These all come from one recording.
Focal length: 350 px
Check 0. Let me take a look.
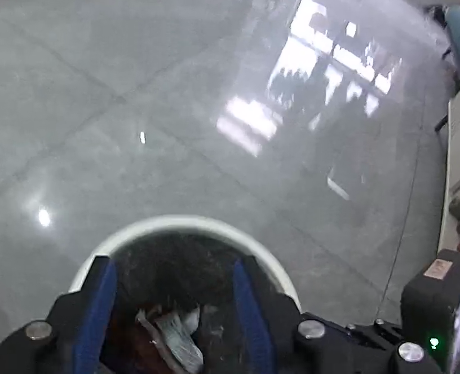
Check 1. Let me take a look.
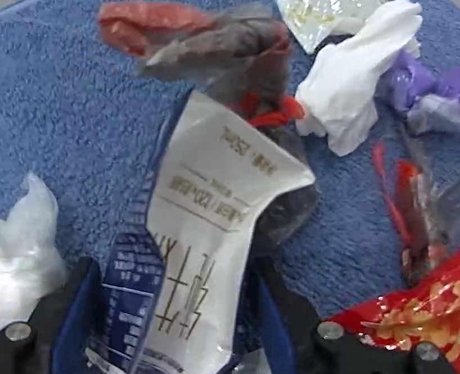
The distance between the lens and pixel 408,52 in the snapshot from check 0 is 172 centimetres.
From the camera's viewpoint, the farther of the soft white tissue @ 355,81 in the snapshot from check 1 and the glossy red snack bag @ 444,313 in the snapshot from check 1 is the soft white tissue.
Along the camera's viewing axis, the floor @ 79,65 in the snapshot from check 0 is 83 centimetres out.
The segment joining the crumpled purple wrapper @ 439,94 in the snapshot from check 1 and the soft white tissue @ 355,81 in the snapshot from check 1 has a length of 5 centimetres.
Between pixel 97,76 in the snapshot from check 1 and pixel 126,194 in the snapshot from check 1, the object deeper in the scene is pixel 97,76 in the snapshot from check 1.
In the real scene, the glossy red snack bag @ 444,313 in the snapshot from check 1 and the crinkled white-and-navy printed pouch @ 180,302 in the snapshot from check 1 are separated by 10 centimetres, point to point.
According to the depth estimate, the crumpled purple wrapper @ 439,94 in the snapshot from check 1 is 15 centimetres from the camera.
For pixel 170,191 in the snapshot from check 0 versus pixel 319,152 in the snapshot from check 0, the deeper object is pixel 319,152 in the snapshot from check 0.
